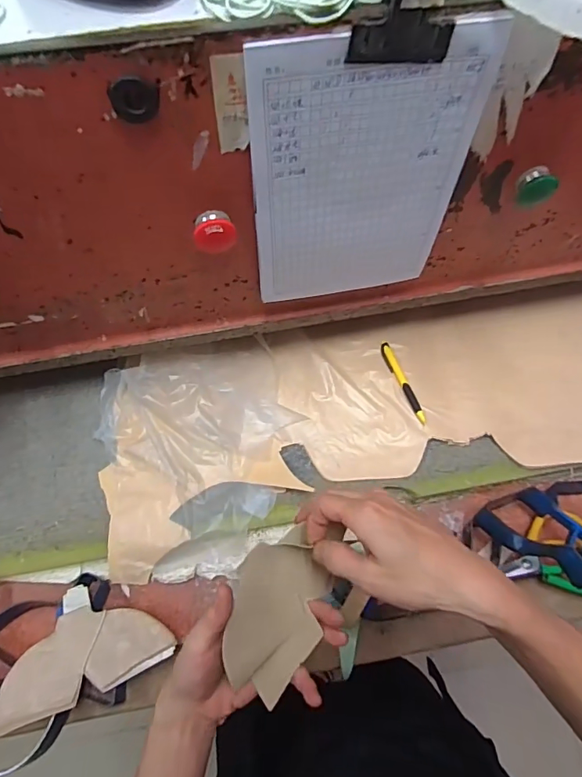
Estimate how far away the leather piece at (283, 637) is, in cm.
39.8
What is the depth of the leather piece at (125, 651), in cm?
49.6
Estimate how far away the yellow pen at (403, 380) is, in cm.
63.9
